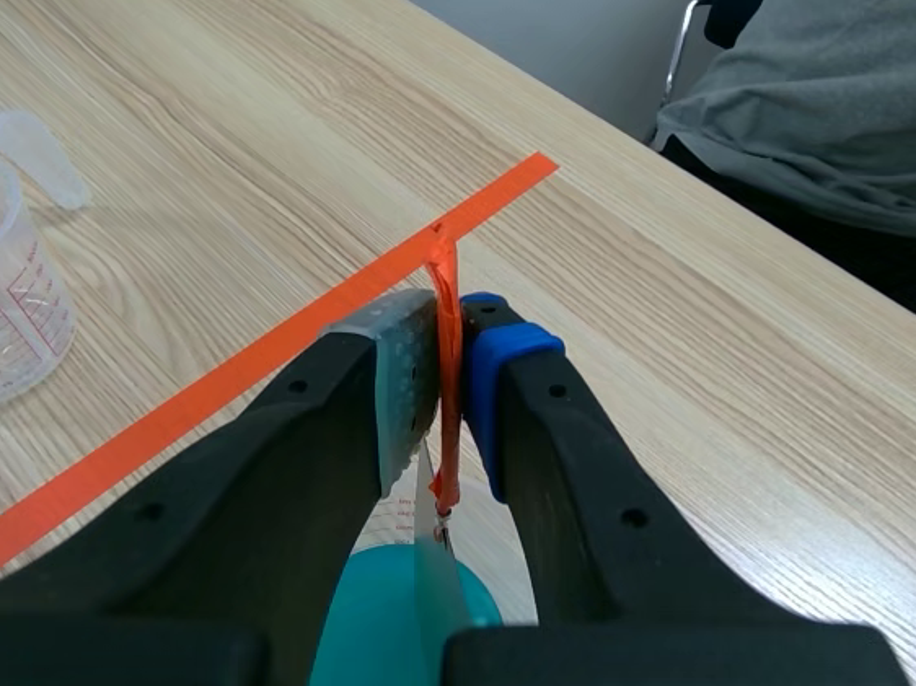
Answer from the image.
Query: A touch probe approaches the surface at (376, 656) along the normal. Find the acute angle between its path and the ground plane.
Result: 86 deg
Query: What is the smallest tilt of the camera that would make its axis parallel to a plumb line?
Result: 33 deg
